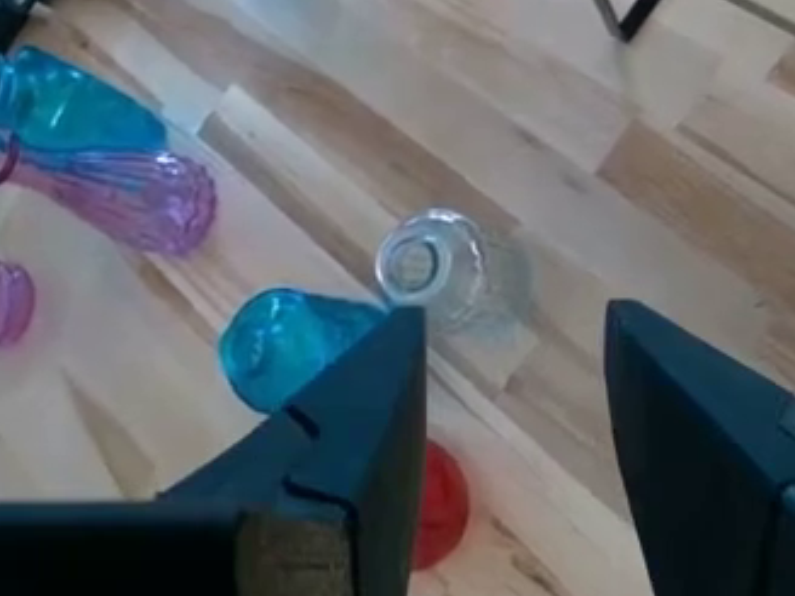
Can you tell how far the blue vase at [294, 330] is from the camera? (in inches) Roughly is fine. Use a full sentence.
The distance between the lens and the blue vase at [294, 330] is 15 inches.

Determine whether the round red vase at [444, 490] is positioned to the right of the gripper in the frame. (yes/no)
No

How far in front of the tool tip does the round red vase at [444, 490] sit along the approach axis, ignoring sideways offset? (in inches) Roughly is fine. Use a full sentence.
The fingertips would draw even with the round red vase at [444, 490] after a forward move of 9 inches.

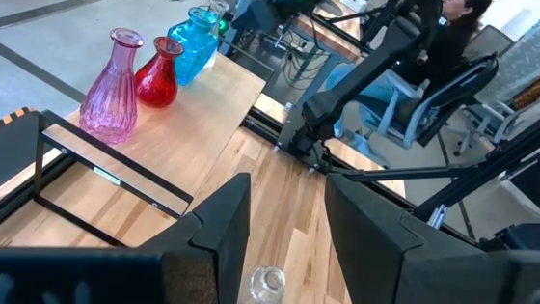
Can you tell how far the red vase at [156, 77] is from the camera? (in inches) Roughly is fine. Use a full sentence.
The distance between the lens and the red vase at [156, 77] is 18 inches.

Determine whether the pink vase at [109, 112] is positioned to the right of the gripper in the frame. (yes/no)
No

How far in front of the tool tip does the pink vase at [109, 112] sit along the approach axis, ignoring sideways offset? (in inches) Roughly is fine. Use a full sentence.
The fingertips would draw even with the pink vase at [109, 112] after a forward move of 11 inches.

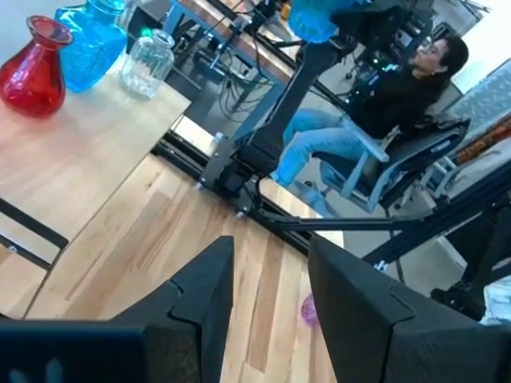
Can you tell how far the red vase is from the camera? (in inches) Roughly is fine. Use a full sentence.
The distance between the lens and the red vase is 15 inches.

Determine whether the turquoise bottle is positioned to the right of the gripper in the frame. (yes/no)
No

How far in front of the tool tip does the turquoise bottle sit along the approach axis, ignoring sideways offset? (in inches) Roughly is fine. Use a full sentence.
The fingertips would draw even with the turquoise bottle after a forward move of 14 inches.

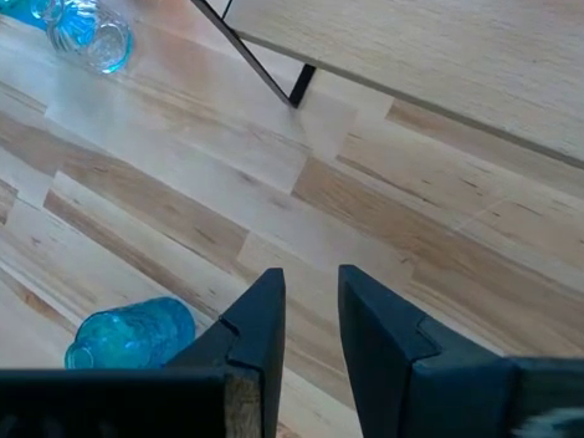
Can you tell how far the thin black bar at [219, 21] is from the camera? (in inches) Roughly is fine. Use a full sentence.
The distance between the lens and the thin black bar at [219, 21] is 8 inches.

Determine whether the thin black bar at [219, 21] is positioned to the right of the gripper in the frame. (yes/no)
No

